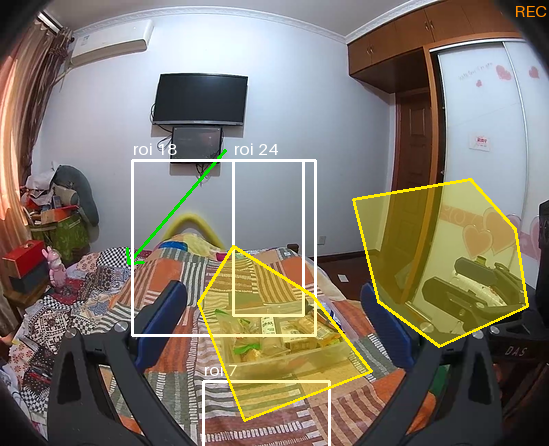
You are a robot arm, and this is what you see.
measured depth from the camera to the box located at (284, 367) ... 0.31 meters
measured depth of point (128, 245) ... 1.48 meters
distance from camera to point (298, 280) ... 0.79 meters
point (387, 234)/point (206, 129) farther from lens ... Point (387, 234)
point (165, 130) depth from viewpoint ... 1.36 meters
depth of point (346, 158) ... 1.94 meters
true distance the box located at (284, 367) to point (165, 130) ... 1.67 meters
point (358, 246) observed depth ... 2.31 meters
